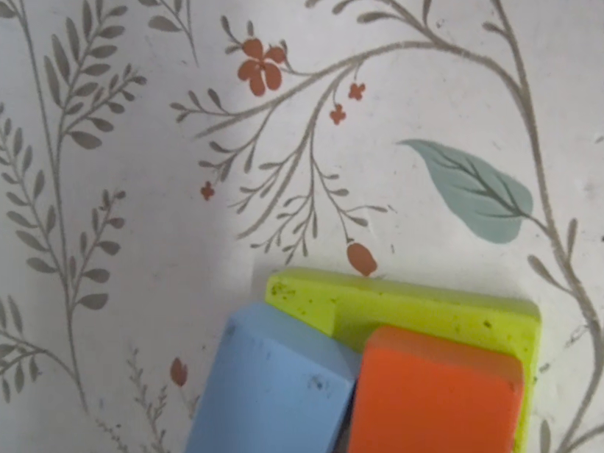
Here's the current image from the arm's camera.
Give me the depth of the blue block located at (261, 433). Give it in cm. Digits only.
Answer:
9.8
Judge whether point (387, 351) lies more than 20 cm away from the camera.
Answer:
no
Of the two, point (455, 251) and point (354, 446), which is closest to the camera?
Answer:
point (354, 446)
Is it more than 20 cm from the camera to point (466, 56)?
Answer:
no
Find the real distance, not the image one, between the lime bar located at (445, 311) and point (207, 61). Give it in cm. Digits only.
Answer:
8.5
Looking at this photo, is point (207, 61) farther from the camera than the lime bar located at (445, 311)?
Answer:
yes
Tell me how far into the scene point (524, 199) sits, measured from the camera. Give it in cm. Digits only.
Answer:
10.5
